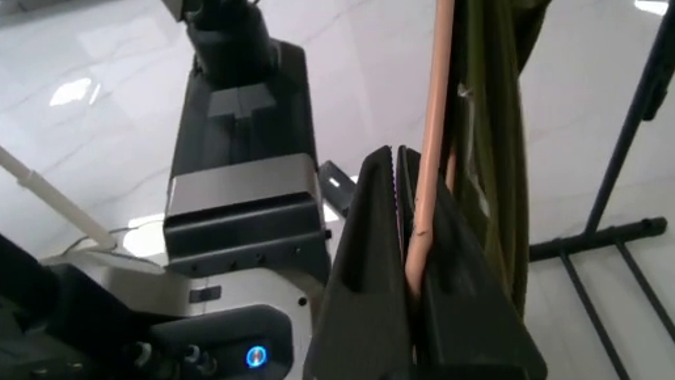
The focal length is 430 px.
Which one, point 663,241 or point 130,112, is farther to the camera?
point 130,112

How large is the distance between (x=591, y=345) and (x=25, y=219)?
6.279 ft

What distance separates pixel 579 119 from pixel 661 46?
746mm

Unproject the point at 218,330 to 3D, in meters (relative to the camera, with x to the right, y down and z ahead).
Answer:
(-0.094, 0.112, 0.346)

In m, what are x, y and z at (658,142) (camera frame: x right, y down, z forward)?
(0.951, -0.141, 1.188)

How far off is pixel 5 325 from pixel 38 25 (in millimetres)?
3376

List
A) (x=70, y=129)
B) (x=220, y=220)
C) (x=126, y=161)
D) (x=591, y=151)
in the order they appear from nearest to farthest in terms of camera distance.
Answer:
(x=220, y=220) → (x=591, y=151) → (x=126, y=161) → (x=70, y=129)

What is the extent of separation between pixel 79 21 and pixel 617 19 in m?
3.02

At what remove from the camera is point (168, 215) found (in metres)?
0.40

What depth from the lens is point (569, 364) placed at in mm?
912

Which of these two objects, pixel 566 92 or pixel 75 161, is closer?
pixel 566 92

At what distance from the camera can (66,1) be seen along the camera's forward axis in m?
3.02

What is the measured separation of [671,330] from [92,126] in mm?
2244

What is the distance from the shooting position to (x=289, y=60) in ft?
1.70

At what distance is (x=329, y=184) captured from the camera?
1320 mm

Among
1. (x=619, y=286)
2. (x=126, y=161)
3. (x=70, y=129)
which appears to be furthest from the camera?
(x=70, y=129)

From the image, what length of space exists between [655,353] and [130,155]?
1871 millimetres

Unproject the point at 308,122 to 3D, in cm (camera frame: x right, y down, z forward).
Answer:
(-3.1, -7.5, 47.1)

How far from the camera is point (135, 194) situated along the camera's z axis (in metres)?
1.65

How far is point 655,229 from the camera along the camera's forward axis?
3.332ft

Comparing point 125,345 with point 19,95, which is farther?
point 19,95

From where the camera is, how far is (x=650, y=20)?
1496mm

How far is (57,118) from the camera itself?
208.8 cm
